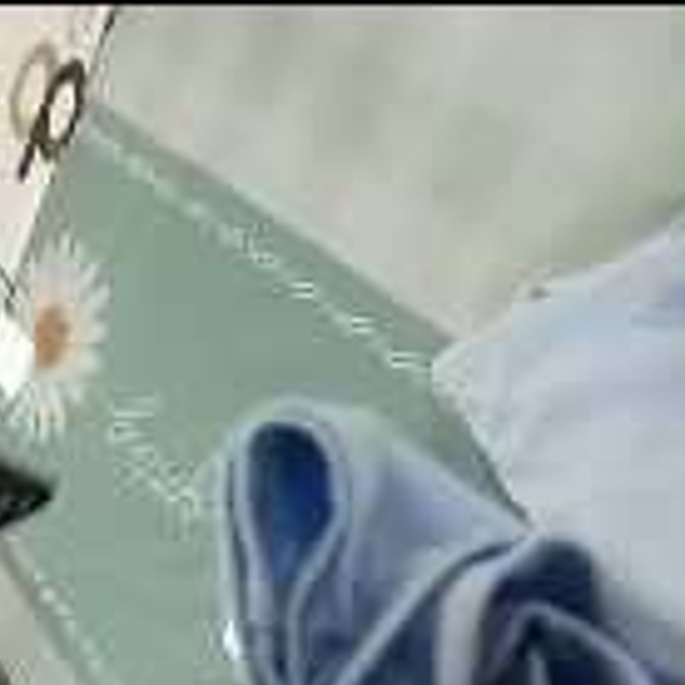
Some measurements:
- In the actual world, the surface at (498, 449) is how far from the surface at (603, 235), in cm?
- 8.0 centimetres
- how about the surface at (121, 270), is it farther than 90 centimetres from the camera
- no
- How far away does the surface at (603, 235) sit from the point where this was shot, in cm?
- 39.9 centimetres
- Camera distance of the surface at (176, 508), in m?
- 0.552 metres
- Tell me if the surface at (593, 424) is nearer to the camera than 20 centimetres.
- no
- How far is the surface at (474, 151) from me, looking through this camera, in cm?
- 45.2 centimetres
